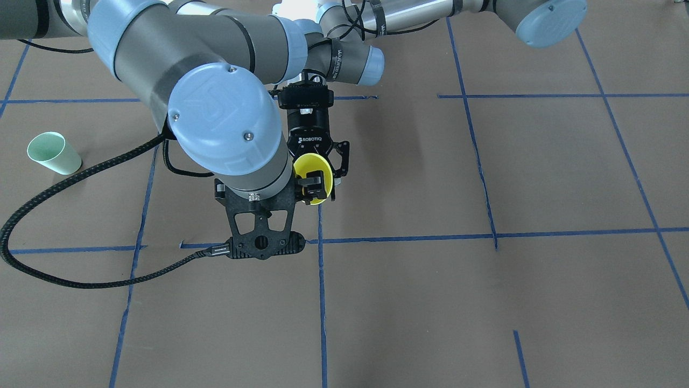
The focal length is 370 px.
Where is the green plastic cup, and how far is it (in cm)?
(50, 149), 85.5 cm
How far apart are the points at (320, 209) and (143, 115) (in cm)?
52.5
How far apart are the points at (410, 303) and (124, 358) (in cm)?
58.0
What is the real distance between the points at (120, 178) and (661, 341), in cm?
124.7
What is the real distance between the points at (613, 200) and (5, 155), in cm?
146.9
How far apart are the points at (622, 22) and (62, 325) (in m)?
1.716
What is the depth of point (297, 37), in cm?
43.6
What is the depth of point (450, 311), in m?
0.785
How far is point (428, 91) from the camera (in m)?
1.020
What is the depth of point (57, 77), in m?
0.981
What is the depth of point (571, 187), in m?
0.921
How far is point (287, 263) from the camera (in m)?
0.813
